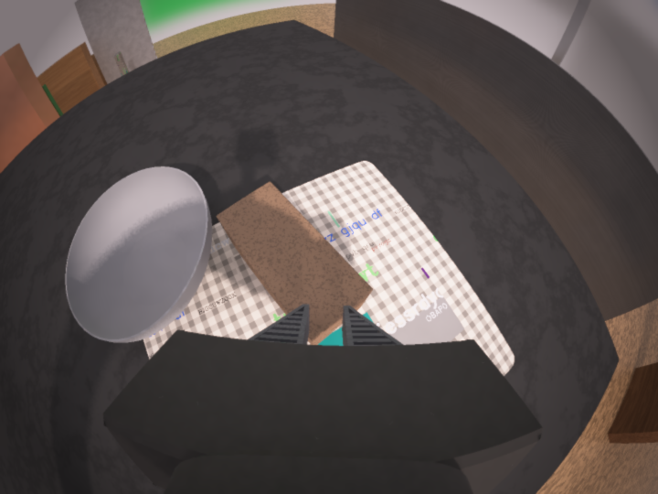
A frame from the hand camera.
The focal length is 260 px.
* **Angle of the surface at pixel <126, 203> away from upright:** 34°
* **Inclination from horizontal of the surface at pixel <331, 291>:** 0°
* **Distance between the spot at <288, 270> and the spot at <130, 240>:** 205 millimetres
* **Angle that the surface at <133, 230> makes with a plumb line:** 60°
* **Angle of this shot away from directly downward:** 27°
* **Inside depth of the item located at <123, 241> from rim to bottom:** 53 millimetres
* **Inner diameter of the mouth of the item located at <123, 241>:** 169 millimetres
